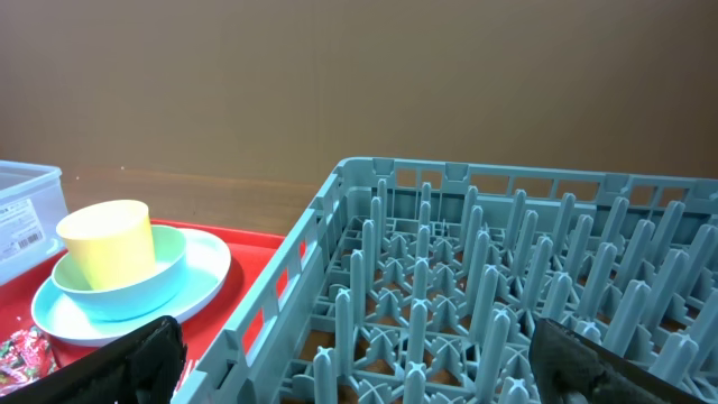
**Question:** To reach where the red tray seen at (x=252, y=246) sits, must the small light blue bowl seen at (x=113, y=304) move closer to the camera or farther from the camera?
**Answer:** Farther

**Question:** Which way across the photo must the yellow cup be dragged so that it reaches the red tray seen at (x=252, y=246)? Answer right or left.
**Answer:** Right

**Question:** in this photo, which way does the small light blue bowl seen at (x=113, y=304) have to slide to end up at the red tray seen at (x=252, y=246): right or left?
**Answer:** Right

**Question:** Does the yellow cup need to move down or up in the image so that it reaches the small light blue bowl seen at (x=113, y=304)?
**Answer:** Down

